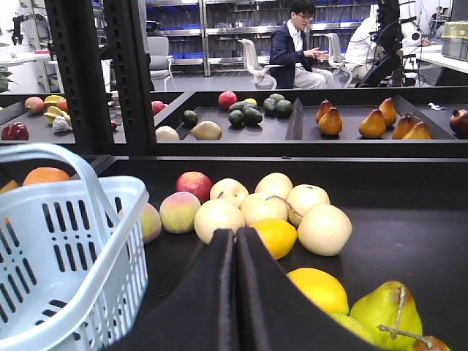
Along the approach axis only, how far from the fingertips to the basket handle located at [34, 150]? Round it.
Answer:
The basket handle located at [34, 150]: 11 inches.
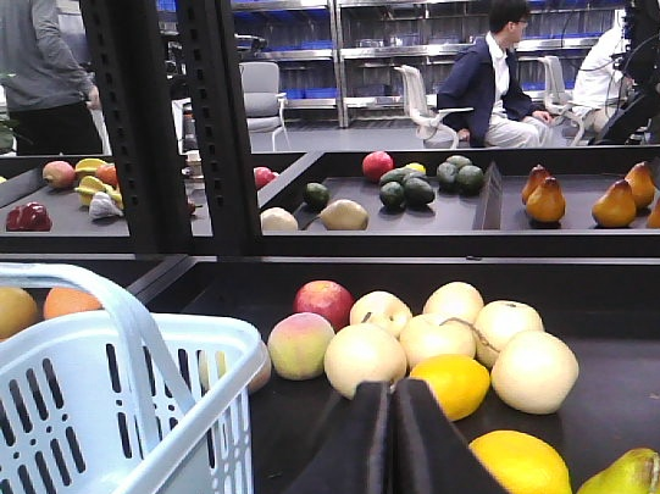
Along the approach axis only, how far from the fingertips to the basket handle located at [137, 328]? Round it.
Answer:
The basket handle located at [137, 328]: 7 inches.
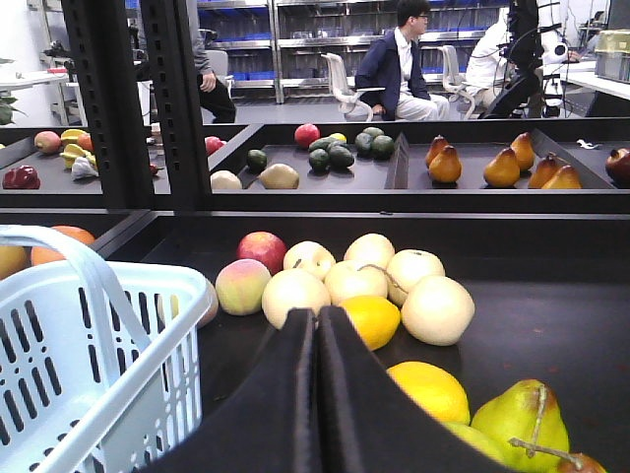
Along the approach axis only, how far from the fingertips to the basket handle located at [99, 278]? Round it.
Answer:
The basket handle located at [99, 278]: 7 inches.
